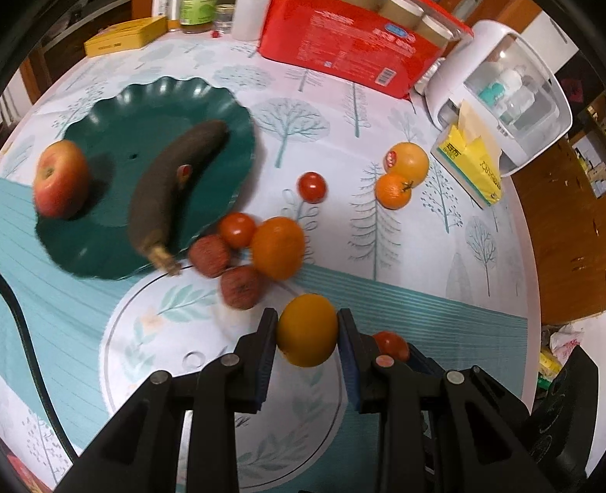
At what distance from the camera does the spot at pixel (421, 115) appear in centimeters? 37.0cm
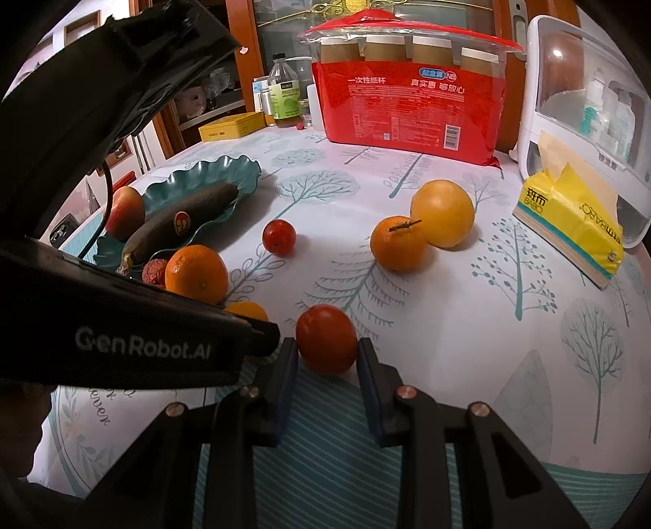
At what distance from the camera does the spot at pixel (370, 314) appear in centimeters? 15.3cm
